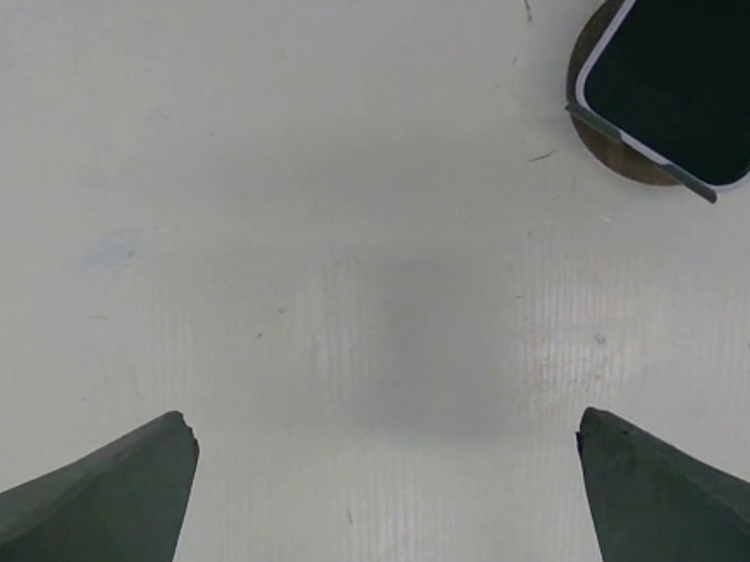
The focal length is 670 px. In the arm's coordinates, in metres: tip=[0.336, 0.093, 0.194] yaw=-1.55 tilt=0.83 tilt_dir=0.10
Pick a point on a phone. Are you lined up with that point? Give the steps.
Phone: pixel (747, 16)
Going straight down, the gripper lands at: (424, 358)
Offset right in the picture ≈ 0.114 m
Offset up in the picture ≈ 0.124 m
Picture right, in the arm's axes = (cos(yaw), sin(yaw)) = (cos(-1.55), sin(-1.55)) = (0.021, -1.000)
Picture up, in the arm's axes = (-sin(yaw), cos(yaw)) = (1.000, 0.021)
Move = offset right × picture right + offset up × picture up = 0.114 × (0.021, -1.000) + 0.124 × (1.000, 0.021) = (0.126, -0.111) m
Target = tip + move = (0.336, 0.093) + (0.126, -0.111) = (0.462, -0.018) m
Length of the move = √(0.126² + (-0.111)²) = 0.168 m
Lined up (within 0.02 m)? 0.168 ≥ 0.02, so no
